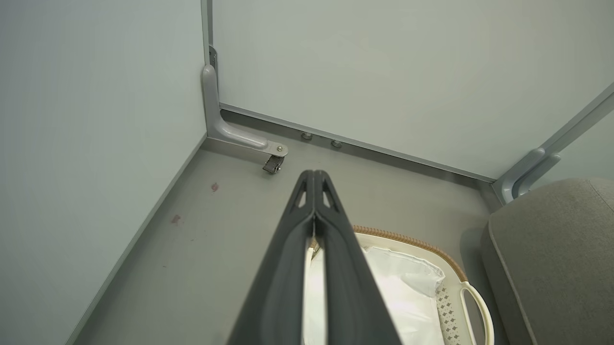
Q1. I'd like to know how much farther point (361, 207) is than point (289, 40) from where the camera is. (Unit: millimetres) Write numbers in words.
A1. One hundred fifteen millimetres

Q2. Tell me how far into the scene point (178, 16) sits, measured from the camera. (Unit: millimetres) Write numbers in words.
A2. Three hundred forty millimetres

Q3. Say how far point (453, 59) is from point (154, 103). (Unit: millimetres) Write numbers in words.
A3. Six hundred six millimetres

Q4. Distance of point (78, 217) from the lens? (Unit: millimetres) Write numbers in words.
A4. Two hundred fifty-six millimetres

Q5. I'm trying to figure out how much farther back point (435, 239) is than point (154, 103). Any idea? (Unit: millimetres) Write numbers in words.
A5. Two hundred ninety millimetres

